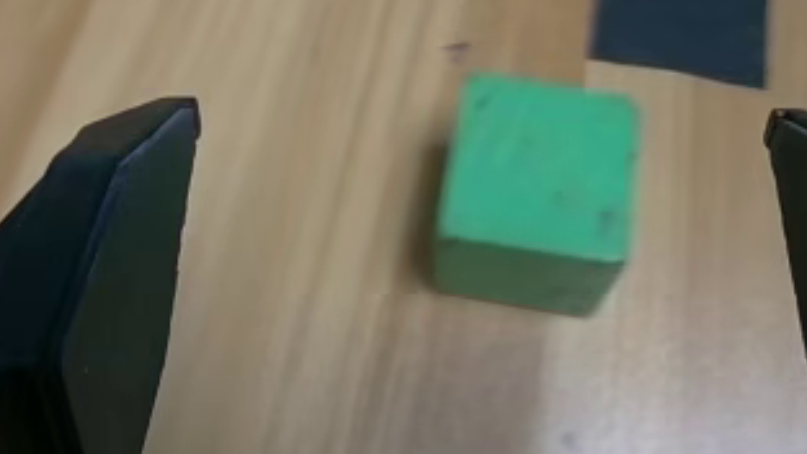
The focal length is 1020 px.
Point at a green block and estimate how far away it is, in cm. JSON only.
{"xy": [534, 230], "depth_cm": 19.6}
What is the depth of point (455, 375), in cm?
21.8
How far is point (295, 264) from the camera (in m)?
0.23
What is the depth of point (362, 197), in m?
0.24
